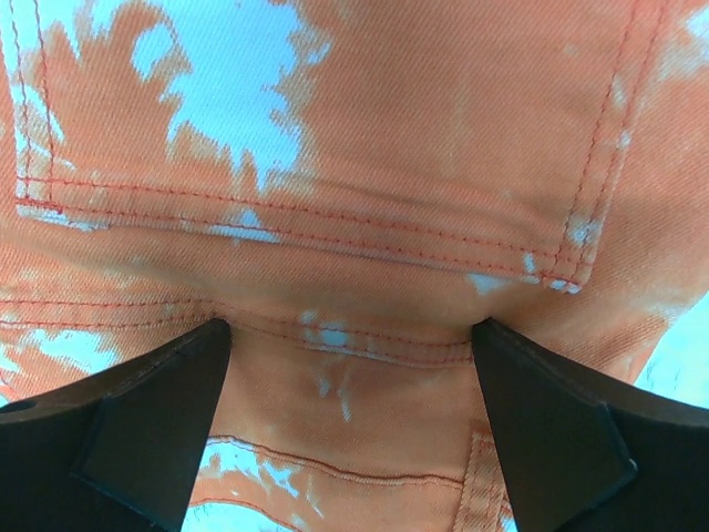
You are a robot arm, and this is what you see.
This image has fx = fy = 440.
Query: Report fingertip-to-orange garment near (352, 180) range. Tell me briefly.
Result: That's about 5.9 centimeters.
